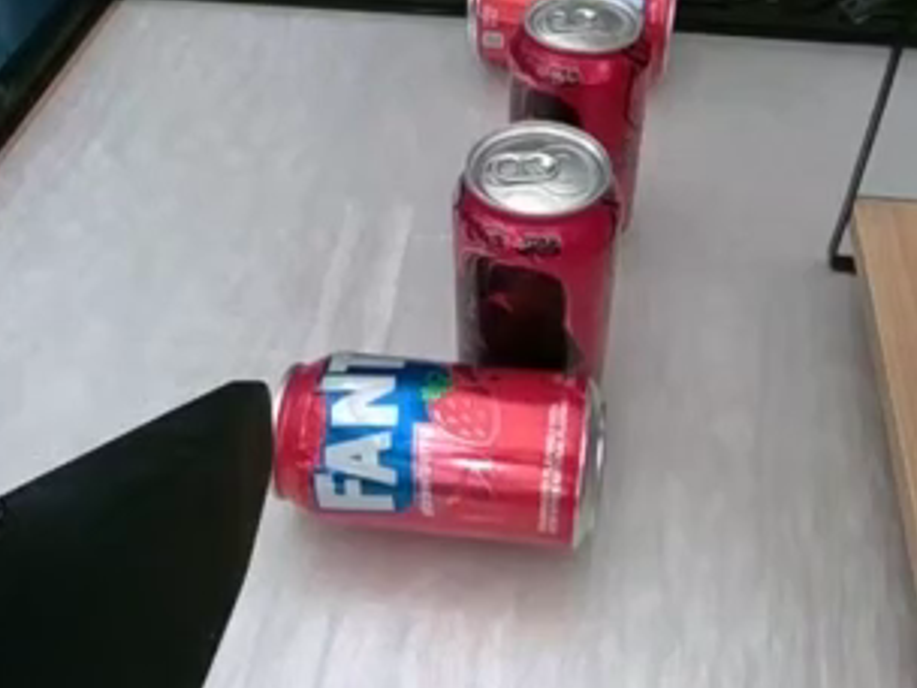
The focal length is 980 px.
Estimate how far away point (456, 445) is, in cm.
35.0
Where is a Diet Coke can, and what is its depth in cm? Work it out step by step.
Pixel: (577, 46)
Endpoints: (510, 101), (643, 109)
Span in the image = √((643 − 510)² + (109 − 101)²) = 133 px
True span ≈ 6.1 cm
Depth = focal length × true span ÷ span in the image = 980 × 6.1 ÷ 133 = 44.9 cm
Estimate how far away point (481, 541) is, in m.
0.389
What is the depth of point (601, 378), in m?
0.430
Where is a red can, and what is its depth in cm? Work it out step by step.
Pixel: (429, 448)
Endpoints: (428, 533), (446, 365)
Span in the image = √((446 − 428)² + (533 − 365)²) = 169 px
True span ≈ 6.2 cm
Depth = focal length × true span ÷ span in the image = 980 × 6.2 ÷ 169 = 36.0 cm
